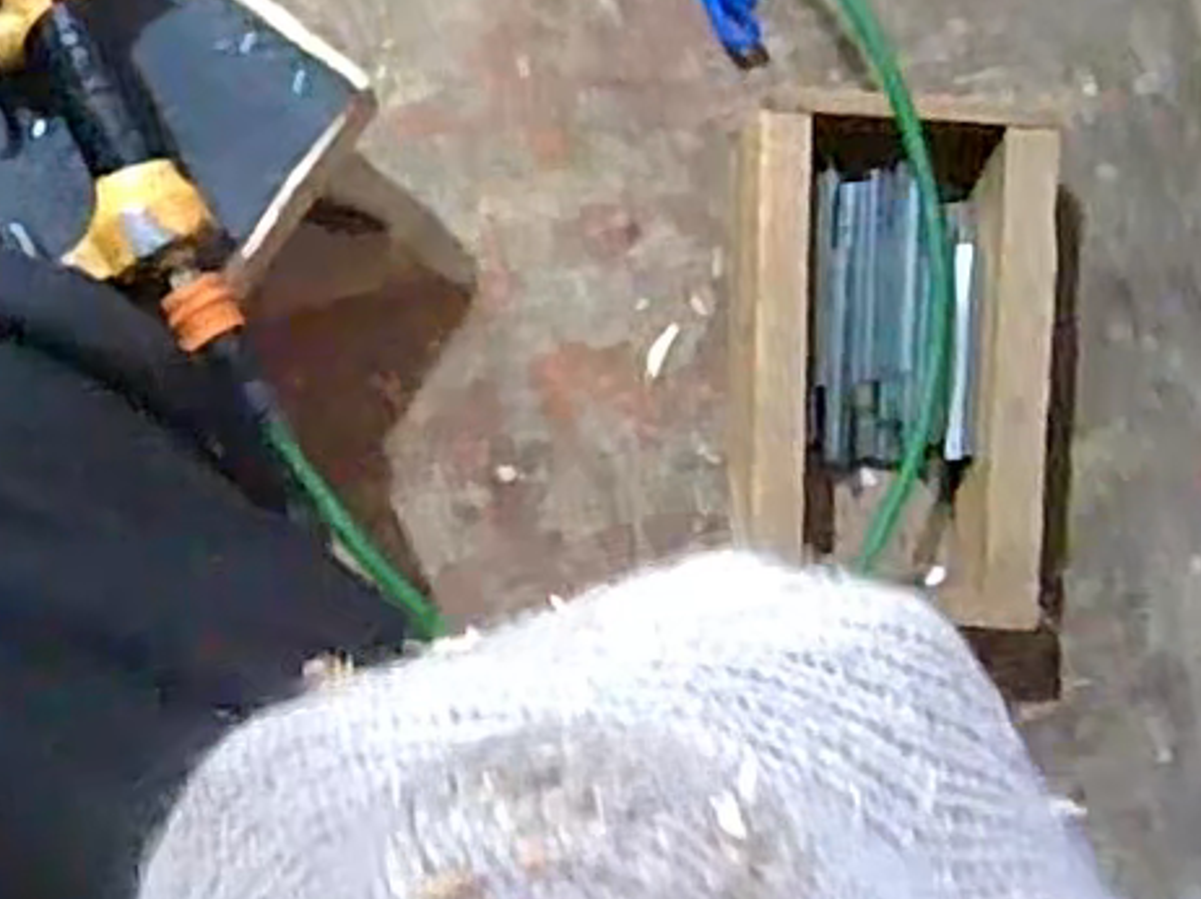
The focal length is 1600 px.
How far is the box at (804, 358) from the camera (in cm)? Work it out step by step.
Edge pixels: (1027, 117), (1007, 684)
True size ≈ 26.6 cm
Size in pixels = √((1027 - 1007)² + (684 - 117)²) = 567 px
Depth = focal length · true size / size in pixels = 1600 · 26.6 / 567 = 75.1 cm
